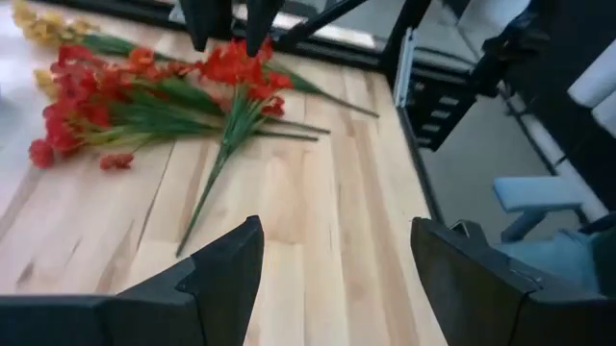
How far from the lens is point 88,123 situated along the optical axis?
36.6cm

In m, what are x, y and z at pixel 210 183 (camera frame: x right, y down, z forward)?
(-0.125, 0.009, 0.387)

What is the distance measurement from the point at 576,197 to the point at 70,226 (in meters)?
1.007

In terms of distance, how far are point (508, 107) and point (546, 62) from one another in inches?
17.62

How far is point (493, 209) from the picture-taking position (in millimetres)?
1839

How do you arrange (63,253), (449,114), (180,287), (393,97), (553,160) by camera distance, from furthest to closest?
(553,160), (449,114), (393,97), (63,253), (180,287)

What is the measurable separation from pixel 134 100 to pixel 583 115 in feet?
9.493

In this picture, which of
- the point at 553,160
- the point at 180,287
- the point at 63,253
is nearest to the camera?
the point at 180,287

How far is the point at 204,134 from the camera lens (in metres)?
0.442

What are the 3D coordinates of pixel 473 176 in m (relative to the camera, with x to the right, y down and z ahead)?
(1.039, 0.003, 1.987)

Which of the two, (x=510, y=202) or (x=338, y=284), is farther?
(x=510, y=202)

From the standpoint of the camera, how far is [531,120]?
2.659 metres

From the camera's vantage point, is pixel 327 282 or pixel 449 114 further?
pixel 449 114

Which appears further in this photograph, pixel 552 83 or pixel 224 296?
pixel 552 83

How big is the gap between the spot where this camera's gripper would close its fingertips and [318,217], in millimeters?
290

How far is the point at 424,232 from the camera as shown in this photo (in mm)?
95

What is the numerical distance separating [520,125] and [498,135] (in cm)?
38.1

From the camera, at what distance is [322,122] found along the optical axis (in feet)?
1.712

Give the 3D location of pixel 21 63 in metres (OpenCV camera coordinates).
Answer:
(-0.415, -0.161, 0.443)

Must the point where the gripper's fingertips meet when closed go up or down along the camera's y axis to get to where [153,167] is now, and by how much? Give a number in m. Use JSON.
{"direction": "up", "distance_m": 0.029}

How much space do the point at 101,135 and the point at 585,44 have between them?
3.134m

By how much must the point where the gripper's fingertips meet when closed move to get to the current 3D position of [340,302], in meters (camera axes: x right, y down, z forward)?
(0.022, 0.117, 0.225)

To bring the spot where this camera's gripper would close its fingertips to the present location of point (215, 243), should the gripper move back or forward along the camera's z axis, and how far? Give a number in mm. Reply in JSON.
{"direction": "back", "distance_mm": 25}

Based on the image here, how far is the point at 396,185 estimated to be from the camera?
468mm

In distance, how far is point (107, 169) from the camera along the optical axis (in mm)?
368

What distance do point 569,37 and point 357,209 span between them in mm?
3050

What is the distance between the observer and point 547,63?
262.2cm
